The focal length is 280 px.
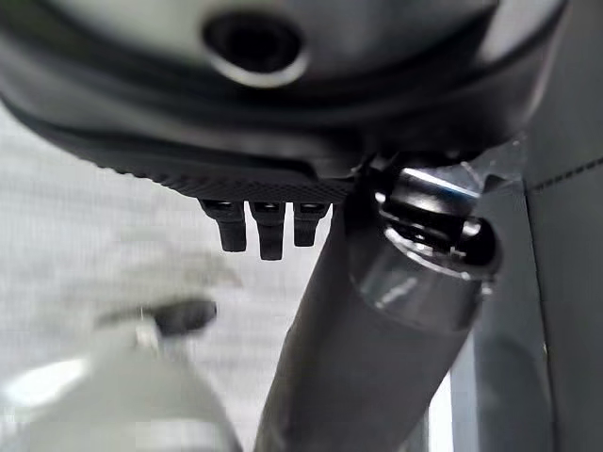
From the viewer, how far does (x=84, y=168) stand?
533 millimetres

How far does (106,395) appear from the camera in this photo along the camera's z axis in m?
0.199

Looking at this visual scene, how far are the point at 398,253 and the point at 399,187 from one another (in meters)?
0.016

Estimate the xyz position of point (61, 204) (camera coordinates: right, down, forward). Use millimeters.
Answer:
(-456, -58, 514)

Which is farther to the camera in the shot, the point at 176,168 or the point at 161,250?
the point at 161,250

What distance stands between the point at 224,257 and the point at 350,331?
0.552 meters

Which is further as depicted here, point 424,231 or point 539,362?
point 539,362

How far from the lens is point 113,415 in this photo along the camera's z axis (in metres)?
0.179

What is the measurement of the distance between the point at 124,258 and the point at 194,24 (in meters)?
0.600

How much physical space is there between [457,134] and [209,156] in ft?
0.180

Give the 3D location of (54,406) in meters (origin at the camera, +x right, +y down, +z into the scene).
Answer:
(-0.178, 0.115, 0.192)

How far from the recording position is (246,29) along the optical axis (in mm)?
44

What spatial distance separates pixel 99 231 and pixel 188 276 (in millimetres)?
176

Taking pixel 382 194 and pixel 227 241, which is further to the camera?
pixel 227 241

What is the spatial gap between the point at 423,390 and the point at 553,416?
81.5 centimetres

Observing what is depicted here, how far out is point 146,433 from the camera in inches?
6.59

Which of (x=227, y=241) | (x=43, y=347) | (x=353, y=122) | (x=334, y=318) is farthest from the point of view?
(x=43, y=347)

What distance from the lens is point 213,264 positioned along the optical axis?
584mm

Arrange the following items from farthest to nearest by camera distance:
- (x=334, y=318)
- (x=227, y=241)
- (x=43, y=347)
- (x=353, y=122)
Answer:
(x=43, y=347) → (x=227, y=241) → (x=334, y=318) → (x=353, y=122)

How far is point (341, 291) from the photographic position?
0.077 metres

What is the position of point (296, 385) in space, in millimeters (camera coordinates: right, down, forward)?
(-6, 51, 97)

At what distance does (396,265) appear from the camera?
0.065m

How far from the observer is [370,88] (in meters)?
0.052
